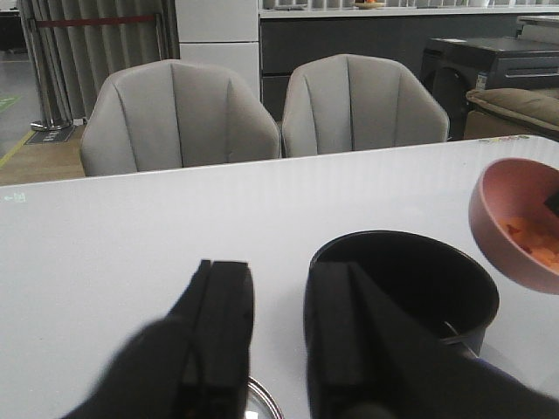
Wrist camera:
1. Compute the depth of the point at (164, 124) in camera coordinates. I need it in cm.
112.4 centimetres.
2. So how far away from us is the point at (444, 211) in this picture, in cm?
71.0 centimetres.
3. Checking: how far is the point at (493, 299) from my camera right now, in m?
0.380 metres.
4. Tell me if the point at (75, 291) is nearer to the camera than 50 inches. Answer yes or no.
Yes.
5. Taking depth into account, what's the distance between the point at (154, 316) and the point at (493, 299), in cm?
35.0 centimetres.
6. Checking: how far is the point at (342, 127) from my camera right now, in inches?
49.3 inches.
